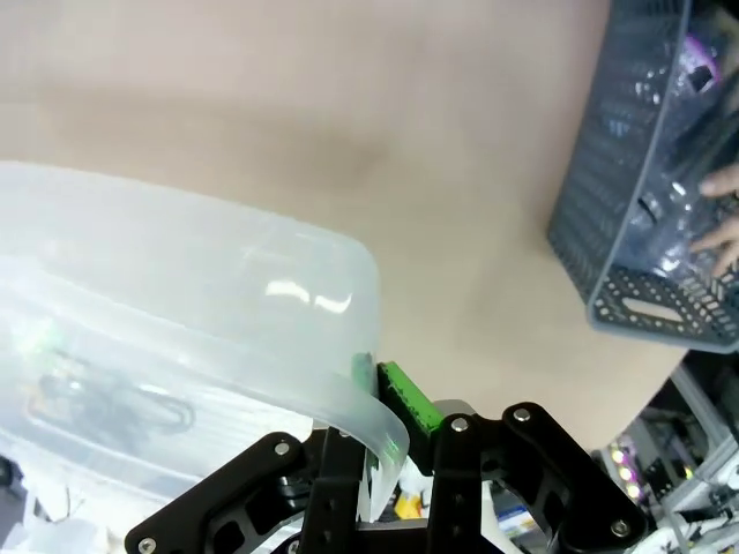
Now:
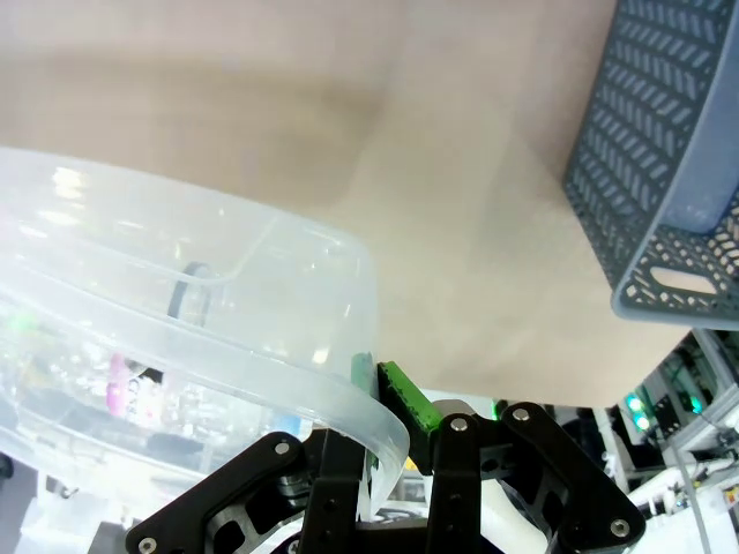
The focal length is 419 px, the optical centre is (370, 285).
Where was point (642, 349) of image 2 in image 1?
[626, 389]
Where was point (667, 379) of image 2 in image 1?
[660, 446]
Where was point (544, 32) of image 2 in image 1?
[533, 111]
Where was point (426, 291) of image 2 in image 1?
[434, 326]
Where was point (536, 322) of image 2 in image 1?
[528, 359]
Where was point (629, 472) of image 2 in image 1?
hidden
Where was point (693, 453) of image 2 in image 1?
[685, 514]
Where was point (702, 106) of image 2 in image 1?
[646, 156]
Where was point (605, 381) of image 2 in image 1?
[593, 421]
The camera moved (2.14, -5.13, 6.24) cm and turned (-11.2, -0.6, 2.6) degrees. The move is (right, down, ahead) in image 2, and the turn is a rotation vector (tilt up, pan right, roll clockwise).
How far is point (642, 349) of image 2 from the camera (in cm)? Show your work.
In image 1: (626, 389)
Lens distortion: too large to triangulate
Depth: about 45.2 cm
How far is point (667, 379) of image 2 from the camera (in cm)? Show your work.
In image 1: (660, 446)
Lens distortion: too large to triangulate
Depth: about 131.9 cm
